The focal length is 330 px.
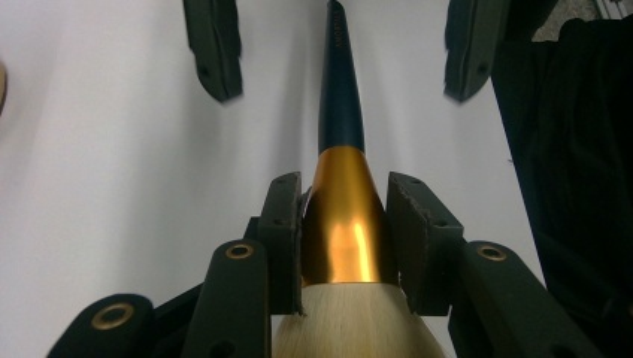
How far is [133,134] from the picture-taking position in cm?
20.3

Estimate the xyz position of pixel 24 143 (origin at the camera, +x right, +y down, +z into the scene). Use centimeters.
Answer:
(-18.4, -2.2, 20.3)

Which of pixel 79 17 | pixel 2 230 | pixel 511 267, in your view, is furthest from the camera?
pixel 79 17

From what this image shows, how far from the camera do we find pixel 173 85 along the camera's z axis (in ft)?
0.697

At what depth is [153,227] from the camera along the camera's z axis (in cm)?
18.6

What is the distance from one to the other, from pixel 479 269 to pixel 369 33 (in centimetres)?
20.0

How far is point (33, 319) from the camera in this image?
173 millimetres

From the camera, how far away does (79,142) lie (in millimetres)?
202

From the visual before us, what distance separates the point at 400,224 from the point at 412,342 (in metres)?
0.026

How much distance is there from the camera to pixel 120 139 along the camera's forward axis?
20.2cm

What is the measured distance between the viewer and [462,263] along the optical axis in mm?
63

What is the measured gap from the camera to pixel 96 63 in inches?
8.59

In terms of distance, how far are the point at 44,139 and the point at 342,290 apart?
0.750ft

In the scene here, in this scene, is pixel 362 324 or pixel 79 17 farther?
pixel 79 17

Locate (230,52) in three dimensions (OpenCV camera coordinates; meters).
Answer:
(-0.032, -0.047, 0.121)

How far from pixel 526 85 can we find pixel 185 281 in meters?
0.287

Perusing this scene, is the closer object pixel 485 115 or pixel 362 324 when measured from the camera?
pixel 362 324

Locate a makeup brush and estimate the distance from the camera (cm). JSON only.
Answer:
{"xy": [339, 96], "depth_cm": 10.8}
